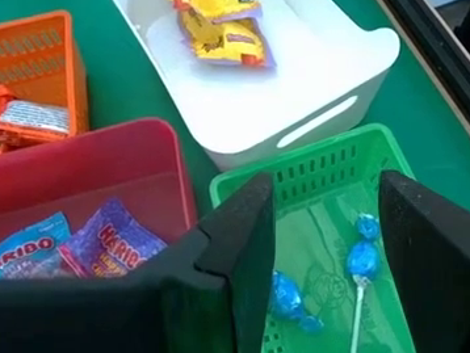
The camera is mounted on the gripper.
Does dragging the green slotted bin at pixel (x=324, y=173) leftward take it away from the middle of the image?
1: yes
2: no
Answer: 2
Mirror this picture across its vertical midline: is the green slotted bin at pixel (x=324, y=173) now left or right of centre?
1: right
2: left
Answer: 2
